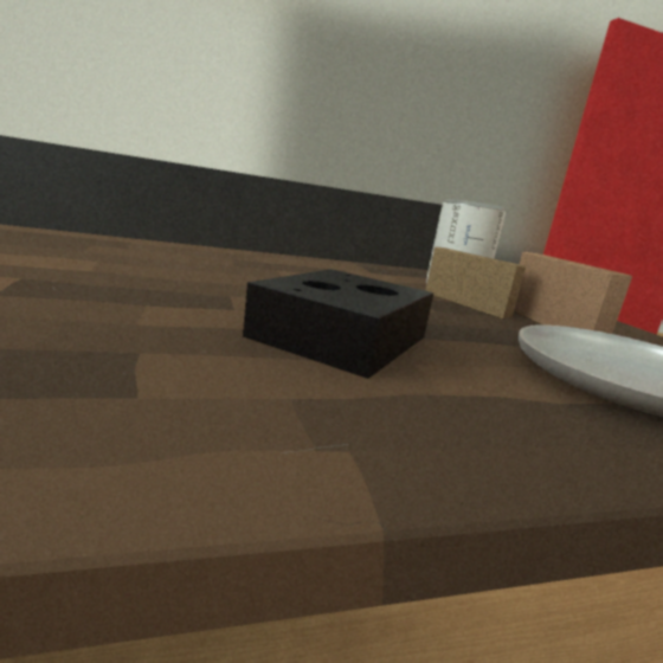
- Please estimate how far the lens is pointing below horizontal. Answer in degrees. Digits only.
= 17
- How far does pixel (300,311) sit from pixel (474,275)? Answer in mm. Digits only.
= 276
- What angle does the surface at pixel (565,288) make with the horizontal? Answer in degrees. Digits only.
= 90
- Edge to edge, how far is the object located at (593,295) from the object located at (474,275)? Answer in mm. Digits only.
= 24
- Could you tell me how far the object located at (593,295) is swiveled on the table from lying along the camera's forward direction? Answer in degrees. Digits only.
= 16
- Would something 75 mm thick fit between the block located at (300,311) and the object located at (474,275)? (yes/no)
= yes
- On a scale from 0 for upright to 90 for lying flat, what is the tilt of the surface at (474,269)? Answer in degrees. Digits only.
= 0
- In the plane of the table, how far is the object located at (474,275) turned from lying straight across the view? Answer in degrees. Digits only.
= 54
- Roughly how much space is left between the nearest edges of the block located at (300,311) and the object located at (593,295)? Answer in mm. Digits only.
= 164
